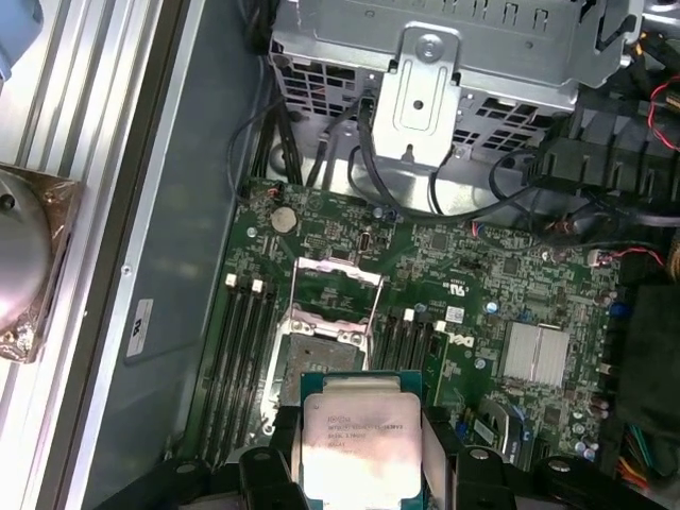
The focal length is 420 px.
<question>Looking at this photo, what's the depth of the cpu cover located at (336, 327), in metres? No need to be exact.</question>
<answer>roughly 0.32 m</answer>
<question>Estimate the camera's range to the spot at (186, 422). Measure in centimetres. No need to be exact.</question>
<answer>roughly 32 cm</answer>
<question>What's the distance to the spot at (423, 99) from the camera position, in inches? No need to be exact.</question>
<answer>roughly 10 in</answer>
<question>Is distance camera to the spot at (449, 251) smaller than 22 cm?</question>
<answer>no</answer>
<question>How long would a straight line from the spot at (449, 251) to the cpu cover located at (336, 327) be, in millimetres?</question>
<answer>roughly 107 mm</answer>
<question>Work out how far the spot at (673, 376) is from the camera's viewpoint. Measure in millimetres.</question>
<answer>roughly 252 mm</answer>
